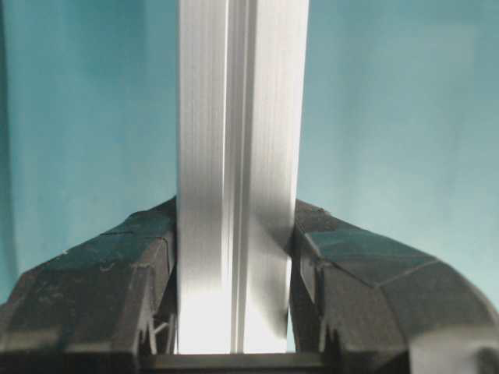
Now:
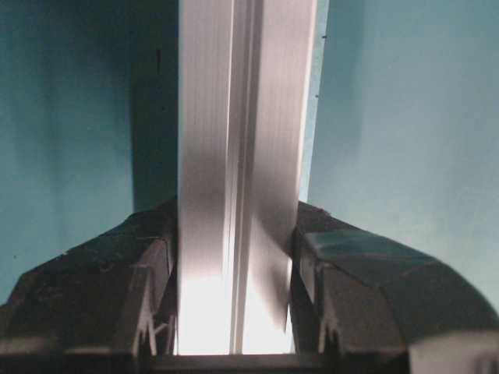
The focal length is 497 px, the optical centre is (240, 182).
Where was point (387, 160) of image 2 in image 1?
[322, 92]
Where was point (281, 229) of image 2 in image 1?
moved
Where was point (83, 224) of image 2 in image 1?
[169, 123]
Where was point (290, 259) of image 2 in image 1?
moved
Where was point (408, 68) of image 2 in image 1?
[330, 46]
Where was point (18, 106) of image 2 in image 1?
[142, 62]
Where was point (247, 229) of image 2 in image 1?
moved
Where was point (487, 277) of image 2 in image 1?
[377, 157]
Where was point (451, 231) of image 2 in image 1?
[356, 130]
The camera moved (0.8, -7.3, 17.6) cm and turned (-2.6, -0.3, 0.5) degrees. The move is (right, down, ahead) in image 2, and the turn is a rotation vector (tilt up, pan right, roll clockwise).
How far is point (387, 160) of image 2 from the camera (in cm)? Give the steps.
Same point in image 1: (322, 92)
Lens distortion: small
Without the rotation = (322, 92) rotated by (2.6, 0.3, -0.5) degrees = (325, 68)
Parallax in y = 68 - 160 = -92 px
Pixels from centre = 68 - 182 = -114 px
Depth = (focal length × move down - pixels from centre × move ahead) / parallax = (497 × (-7.3) - (-114) × 17.6) / (-92) = (-3628.1 - (-2006.4)) / (-92) = -1621.7 / (-92) = 17.6 cm
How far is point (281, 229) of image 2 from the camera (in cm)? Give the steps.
Same point in image 1: it moved, so can't triangulate
Estimated depth ≈ 12.0 cm
